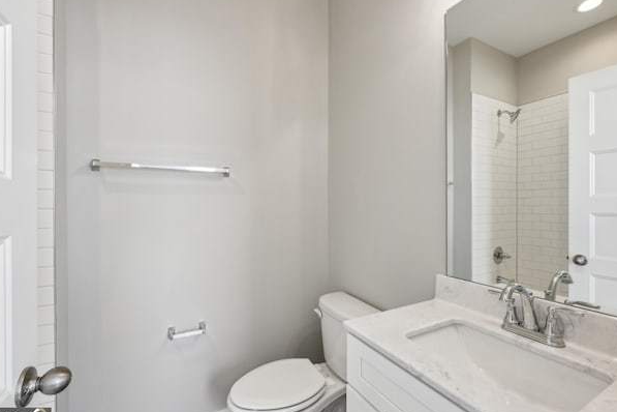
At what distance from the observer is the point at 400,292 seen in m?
1.34

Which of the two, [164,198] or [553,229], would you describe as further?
[164,198]

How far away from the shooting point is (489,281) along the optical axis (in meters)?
1.01

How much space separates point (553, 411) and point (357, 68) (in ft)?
5.15

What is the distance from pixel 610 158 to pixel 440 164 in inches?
19.2

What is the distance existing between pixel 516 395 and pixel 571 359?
17 cm

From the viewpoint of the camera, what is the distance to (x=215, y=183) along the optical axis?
5.10ft

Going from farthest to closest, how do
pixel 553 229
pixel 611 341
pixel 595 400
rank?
pixel 553 229 > pixel 611 341 > pixel 595 400

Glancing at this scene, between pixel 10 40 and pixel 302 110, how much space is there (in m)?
1.39

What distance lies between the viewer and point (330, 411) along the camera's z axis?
4.46 ft

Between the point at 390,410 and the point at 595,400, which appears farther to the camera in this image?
the point at 390,410

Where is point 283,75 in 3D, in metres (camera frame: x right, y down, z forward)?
(-0.14, -0.76, 1.74)

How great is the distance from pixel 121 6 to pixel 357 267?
5.50 ft

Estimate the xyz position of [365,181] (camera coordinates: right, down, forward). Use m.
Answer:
(0.30, -0.13, 1.56)

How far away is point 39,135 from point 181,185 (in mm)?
572

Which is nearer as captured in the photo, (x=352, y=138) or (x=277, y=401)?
(x=277, y=401)

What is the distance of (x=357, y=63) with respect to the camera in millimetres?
1606

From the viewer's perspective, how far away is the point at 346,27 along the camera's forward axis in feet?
5.57

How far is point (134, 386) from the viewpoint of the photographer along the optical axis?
1.39m

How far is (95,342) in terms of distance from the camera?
1319 mm

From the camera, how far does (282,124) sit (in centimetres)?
173

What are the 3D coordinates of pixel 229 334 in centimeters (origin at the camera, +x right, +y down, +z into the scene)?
(-42, 69, 159)

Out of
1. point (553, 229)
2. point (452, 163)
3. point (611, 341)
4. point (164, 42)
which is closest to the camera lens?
point (611, 341)
